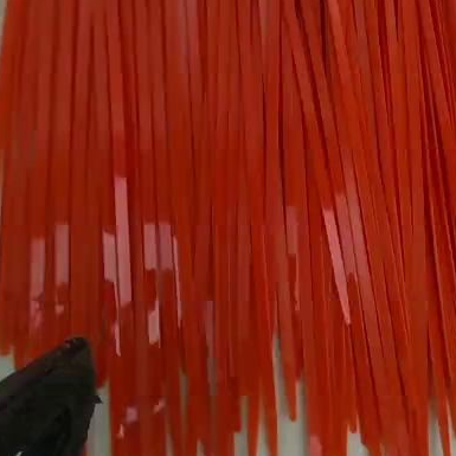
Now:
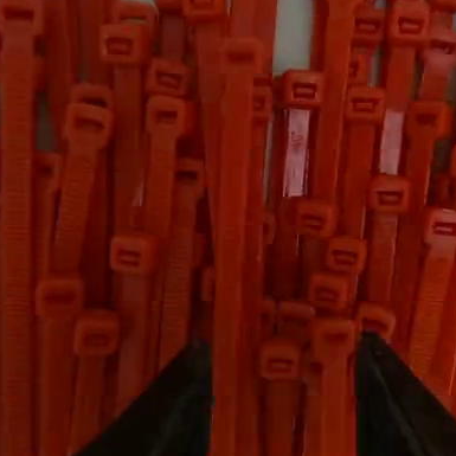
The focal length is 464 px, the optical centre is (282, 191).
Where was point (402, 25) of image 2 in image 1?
out of view
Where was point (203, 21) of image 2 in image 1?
out of view
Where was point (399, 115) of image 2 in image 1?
out of view
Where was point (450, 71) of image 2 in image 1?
out of view
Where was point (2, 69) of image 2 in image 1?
out of view
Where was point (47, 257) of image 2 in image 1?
out of view
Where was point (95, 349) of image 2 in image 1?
out of view
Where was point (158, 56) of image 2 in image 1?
out of view
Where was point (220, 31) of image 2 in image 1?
out of view
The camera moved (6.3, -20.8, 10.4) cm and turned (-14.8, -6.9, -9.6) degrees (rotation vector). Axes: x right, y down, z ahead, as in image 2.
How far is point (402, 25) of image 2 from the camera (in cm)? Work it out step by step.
In image 1: out of view, so can't triangulate
Depth by eye ≈ 10.8 cm
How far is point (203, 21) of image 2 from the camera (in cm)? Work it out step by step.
In image 1: out of view, so can't triangulate
Depth by eye ≈ 10.3 cm
